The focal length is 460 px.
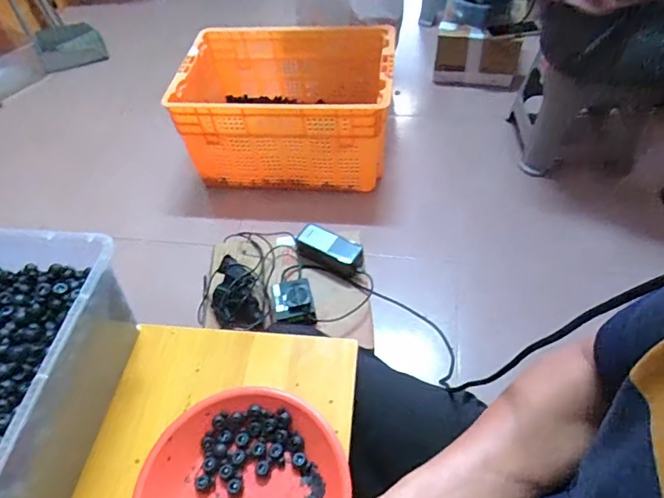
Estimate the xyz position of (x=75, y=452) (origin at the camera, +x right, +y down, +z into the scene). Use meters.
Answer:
(-0.236, 0.187, 0.425)

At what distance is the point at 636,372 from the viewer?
0.278 m

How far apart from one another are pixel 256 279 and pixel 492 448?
0.601 m

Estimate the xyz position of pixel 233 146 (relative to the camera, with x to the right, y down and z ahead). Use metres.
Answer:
(-0.273, -0.284, 1.281)

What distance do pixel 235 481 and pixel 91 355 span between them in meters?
0.187

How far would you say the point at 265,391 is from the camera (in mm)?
474

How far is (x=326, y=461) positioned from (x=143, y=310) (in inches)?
46.31

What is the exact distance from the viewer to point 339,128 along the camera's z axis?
3.883ft

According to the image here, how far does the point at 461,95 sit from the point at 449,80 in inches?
2.90

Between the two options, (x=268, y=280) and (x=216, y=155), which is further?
(x=216, y=155)

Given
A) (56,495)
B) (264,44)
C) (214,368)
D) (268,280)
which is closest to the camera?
(56,495)

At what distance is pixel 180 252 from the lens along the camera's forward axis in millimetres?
1367

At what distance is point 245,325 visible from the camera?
837 millimetres

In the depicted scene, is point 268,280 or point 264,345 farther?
point 268,280

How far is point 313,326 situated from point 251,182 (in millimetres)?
683

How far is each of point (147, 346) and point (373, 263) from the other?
76.2 cm

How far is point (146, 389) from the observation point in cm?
52.1

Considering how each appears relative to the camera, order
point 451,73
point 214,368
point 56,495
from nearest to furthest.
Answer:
point 56,495, point 214,368, point 451,73

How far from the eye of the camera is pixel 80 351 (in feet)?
1.439

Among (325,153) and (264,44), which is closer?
(325,153)

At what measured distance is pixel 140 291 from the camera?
1442 millimetres

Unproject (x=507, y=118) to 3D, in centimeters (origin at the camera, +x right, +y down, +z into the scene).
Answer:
(59.8, -44.5, 159.2)

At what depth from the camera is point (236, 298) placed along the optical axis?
83.8 centimetres
